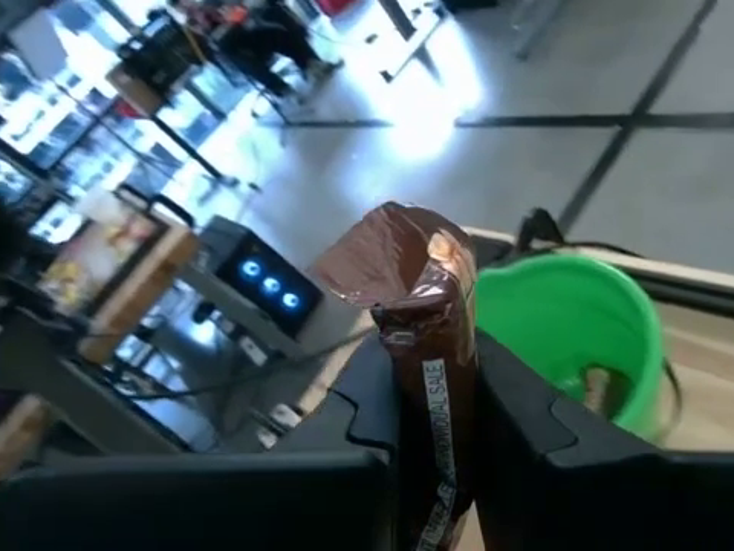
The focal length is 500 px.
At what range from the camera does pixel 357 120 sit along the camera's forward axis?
135.21 inches

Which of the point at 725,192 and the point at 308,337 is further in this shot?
the point at 308,337

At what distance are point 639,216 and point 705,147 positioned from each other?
1.049ft

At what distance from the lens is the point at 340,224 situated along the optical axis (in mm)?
2686

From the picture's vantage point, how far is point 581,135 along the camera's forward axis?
1924 mm

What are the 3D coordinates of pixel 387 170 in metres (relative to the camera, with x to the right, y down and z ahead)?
(0.120, -0.579, 2.745)

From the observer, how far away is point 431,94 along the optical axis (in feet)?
9.72

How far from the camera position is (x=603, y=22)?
7.572 ft

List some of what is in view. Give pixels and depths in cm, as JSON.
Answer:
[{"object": "brown candy bar", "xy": [425, 328], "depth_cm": 7.1}]

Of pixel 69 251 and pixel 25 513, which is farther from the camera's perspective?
pixel 69 251

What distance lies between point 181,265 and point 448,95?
2.03 meters

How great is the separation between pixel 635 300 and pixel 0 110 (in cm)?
455.3

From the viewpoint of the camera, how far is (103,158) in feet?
12.63

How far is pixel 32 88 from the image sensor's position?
3715 mm

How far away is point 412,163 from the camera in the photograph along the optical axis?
2625mm

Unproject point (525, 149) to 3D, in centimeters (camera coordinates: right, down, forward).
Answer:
(68.6, -54.4, 210.1)

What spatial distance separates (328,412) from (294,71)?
4.62 m

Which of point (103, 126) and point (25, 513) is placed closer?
point (25, 513)
